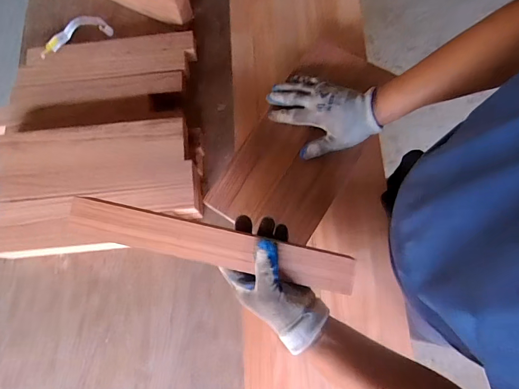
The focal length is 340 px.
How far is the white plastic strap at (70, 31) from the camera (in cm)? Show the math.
Endpoints: (40, 54), (113, 30)
Real size ~ 17.5 cm
Size in pixels = sqrt((113 - 40)**2 + (54 - 30)**2) = 77 px
Depth = focal length * real size / size in pixels = 340 * 17.5 / 77 = 77.3 cm
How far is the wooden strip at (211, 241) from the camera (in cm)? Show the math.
Endpoints: (71, 213), (354, 277)
Real size ~ 37.8 cm
Size in pixels = sqrt((354 - 71)**2 + (277 - 213)**2) = 290 px
Depth = focal length * real size / size in pixels = 340 * 37.8 / 290 = 44.3 cm
